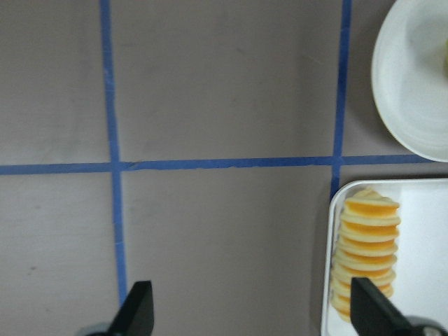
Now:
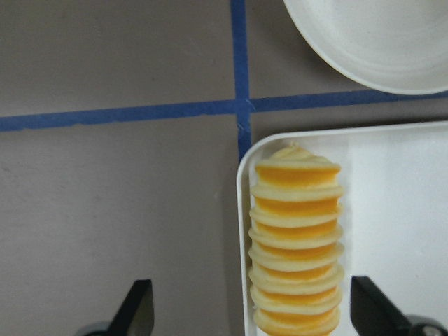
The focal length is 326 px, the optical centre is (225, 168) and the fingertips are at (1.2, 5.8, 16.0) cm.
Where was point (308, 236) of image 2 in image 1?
[378, 248]
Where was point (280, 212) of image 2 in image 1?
[362, 232]
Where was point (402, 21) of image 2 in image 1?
[441, 113]
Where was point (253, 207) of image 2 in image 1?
[342, 228]
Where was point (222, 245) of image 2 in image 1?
[312, 252]
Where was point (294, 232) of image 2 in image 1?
[370, 245]
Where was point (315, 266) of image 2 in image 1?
[380, 268]
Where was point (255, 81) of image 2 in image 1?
[346, 145]
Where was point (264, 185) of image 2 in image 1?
[352, 214]
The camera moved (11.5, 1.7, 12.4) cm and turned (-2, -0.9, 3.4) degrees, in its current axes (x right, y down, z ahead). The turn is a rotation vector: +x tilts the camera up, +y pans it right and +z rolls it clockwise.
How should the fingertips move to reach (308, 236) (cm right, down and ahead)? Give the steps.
Same point in image 1: (378, 248)
Lens distortion: small
With the camera's turn undone = (378, 248) rotated by (2, 0.9, -3.4) degrees = (387, 227)
Shift in x = 387 - 308 = 79 px
Pixels from centre = 387 - 225 = 162 px
Depth = (focal length · move right - pixels from centre · move ahead) / shift = (326 · 11.5 - 162 · 12.4) / 79 = (3749 - 2008.8) / 79 = 1740.2 / 79 = 22.0 cm
Right of the camera = (x - centre x) · depth / focal length = (308 - 225) · 22.0 / 326 = 5.6 cm
Down from the camera = (y - centre y) · depth / focal length = (236 - 168) · 22.0 / 326 = 4.6 cm
Offset = (right, down, depth) - fingertips = (5.6, 4.6, 22.0) - (1.2, 5.8, 16.0) = (4.4, -1.2, 6.0) cm
Between the fingers? no
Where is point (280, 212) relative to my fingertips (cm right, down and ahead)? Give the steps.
Same point in image 1: (362, 232)
Lens distortion: small
With the camera's turn undone = (362, 232) rotated by (2, 0.9, -3.4) degrees = (370, 212)
Shift in x = 370 - 280 = 90 px
Pixels from centre = 370 - 225 = 145 px
Depth = (focal length · move right - pixels from centre · move ahead) / shift = (326 · 11.5 - 145 · 12.4) / 90 = (3749 - 1798) / 90 = 1951 / 90 = 21.7 cm
Right of the camera = (x - centre x) · depth / focal length = (280 - 225) · 21.7 / 326 = 3.7 cm
Down from the camera = (y - centre y) · depth / focal length = (212 - 168) · 21.7 / 326 = 2.9 cm
Offset = (right, down, depth) - fingertips = (3.7, 2.9, 21.7) - (1.2, 5.8, 16.0) = (2.5, -2.9, 5.7) cm
Between the fingers? no
